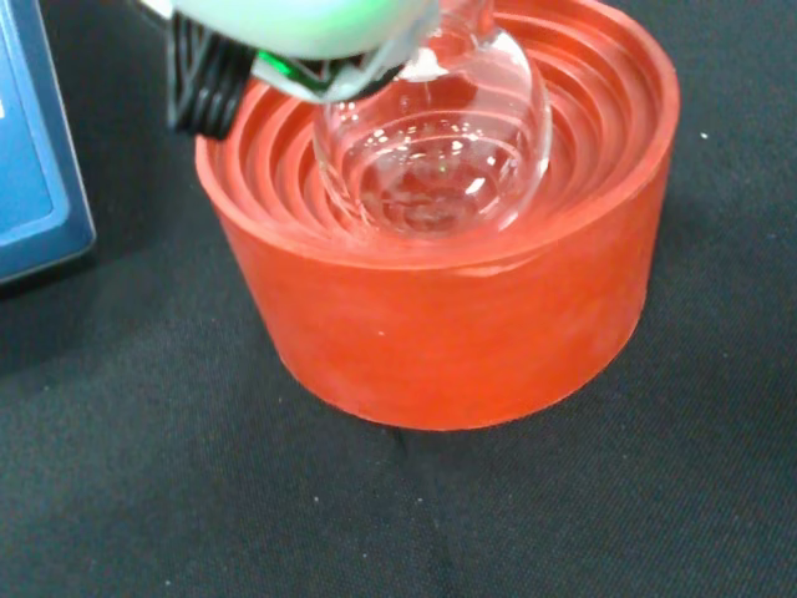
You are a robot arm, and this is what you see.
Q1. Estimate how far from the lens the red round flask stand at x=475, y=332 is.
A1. 13.4 cm

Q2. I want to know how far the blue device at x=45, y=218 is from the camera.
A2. 18.2 cm

